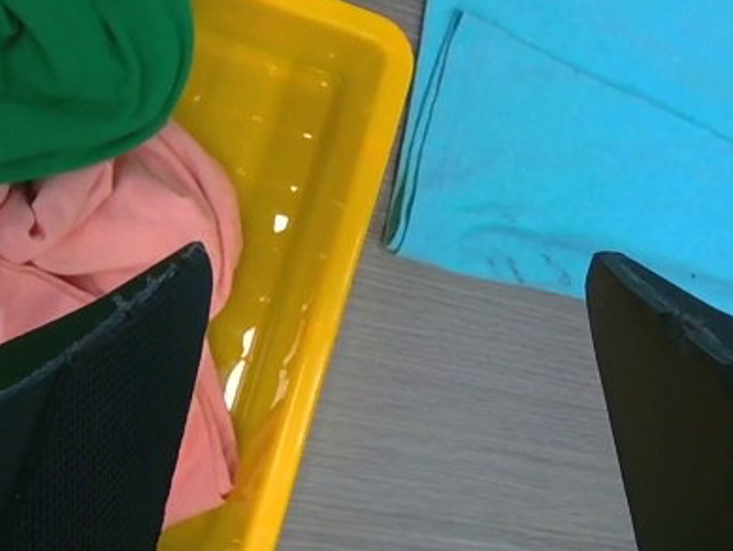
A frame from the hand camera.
Q1. Relative to the cloth seen at (724, 42), is steering to the left a move toward or away from it?
A1. away from

Q2. If the cloth seen at (724, 42) were dragged vertically to the bottom of the photo, would the bottom-right quarter contain it?
A2. yes

